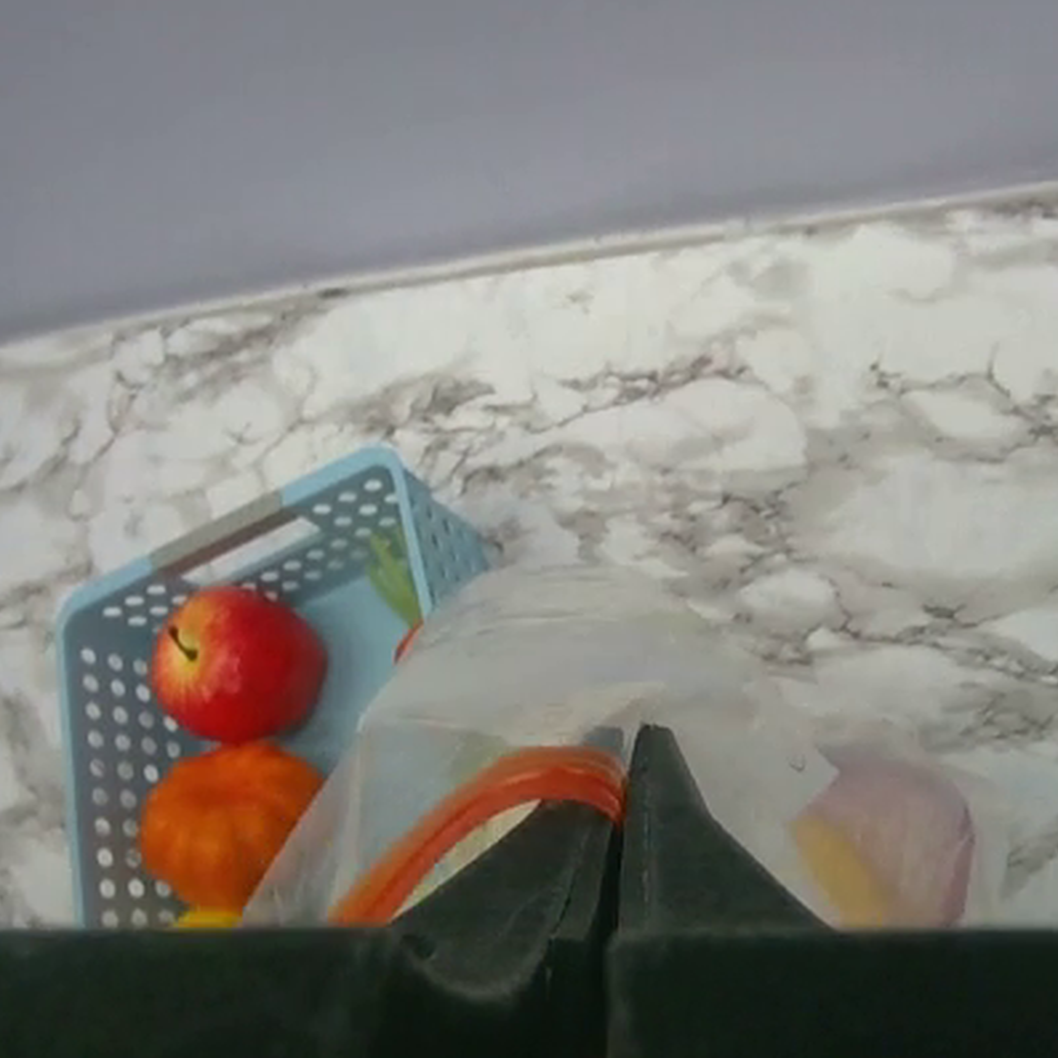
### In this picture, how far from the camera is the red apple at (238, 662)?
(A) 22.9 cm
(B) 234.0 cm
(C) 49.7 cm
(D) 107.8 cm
(C)

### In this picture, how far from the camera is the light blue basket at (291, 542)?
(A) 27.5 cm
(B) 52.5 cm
(B)

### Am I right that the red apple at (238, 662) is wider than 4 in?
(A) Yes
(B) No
(B)

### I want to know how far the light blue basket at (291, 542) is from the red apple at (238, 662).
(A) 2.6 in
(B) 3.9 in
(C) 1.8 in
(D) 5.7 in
(A)

